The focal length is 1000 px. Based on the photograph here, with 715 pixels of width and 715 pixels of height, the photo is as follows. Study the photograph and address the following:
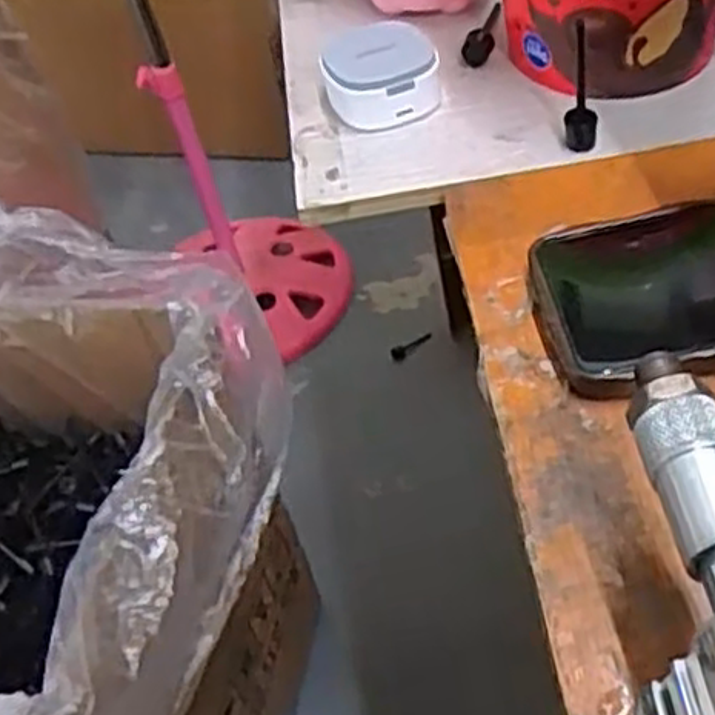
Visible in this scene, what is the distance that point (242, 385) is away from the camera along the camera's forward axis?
0.759 meters

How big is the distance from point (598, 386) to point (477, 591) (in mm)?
845

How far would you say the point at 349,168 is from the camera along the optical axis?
18.12 inches

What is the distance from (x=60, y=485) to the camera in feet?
2.903

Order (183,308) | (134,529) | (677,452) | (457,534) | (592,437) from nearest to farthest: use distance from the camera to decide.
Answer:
(677,452) → (592,437) → (134,529) → (183,308) → (457,534)

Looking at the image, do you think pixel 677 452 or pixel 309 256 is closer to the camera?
pixel 677 452

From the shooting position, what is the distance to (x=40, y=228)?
832 millimetres

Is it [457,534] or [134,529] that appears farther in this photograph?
[457,534]

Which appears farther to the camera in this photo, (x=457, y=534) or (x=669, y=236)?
(x=457, y=534)

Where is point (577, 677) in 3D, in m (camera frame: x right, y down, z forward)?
(0.062, 0.090, 0.286)

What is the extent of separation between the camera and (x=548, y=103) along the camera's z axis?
466mm

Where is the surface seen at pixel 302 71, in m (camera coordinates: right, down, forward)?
(-0.028, -0.145, 0.508)

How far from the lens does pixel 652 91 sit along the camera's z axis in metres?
0.461

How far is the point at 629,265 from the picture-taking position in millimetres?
544

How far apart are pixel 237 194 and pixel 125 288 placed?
0.910 metres

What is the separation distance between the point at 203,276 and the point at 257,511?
19.5 centimetres

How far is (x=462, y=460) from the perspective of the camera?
1240 mm

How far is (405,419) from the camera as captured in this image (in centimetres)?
127.8

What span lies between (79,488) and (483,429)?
53.7 cm

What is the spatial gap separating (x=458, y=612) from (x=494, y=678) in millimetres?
82

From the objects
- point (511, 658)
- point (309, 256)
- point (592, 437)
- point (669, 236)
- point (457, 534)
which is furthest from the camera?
point (309, 256)

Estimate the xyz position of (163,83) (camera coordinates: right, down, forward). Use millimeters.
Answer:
(-225, -323, 1199)

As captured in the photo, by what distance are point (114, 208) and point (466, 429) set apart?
0.713 m
